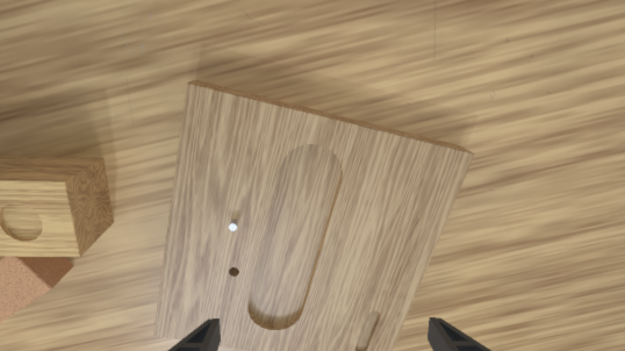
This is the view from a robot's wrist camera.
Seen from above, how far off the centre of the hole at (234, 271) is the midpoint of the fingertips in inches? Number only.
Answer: 3
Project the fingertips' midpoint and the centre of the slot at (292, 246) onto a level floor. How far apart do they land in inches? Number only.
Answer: 1
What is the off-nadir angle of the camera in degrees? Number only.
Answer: 18
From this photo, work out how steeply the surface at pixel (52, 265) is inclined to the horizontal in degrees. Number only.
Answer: 90
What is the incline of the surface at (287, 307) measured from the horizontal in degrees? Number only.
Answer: 0
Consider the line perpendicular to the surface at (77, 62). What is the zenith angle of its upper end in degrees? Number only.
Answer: 0
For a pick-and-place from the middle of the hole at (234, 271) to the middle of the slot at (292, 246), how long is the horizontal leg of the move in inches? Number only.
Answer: 2
